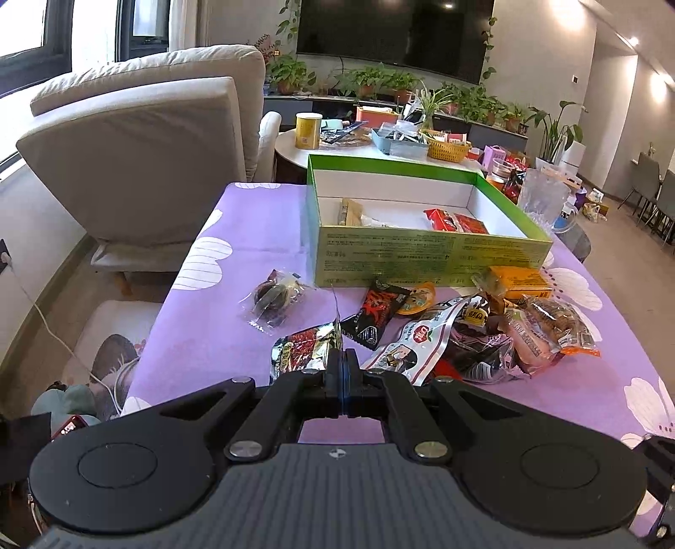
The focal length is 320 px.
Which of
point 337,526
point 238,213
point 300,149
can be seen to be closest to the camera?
point 337,526

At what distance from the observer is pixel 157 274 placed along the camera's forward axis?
100.7 centimetres

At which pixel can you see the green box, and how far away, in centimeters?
(421, 249), 28.9 centimeters

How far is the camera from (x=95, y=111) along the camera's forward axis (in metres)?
0.391

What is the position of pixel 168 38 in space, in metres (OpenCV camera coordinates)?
(-1.178, -1.729, 1.470)

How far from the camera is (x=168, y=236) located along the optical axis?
807 millimetres

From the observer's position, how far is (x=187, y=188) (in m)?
0.637

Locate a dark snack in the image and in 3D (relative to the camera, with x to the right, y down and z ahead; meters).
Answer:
(276, 297), at (-0.052, 0.011, 0.272)

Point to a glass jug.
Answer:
(541, 198)

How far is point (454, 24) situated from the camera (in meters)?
1.790

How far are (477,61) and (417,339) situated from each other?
2.891m

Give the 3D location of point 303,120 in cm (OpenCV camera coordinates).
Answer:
(-10.3, -52.0, 90.6)

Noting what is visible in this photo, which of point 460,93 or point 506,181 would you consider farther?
point 460,93

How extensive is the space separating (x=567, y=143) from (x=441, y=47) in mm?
1529

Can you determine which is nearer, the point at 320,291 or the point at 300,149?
the point at 320,291

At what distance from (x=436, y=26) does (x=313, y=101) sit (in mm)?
1230

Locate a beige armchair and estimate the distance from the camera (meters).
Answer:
(139, 152), 0.505 meters

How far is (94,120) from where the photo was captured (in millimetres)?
400

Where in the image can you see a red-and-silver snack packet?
(301, 350)

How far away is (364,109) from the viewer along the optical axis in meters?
1.177

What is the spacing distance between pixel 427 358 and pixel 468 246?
140 millimetres

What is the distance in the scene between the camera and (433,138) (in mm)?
1000

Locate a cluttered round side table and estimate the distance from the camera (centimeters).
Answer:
(367, 145), 106.2 centimeters
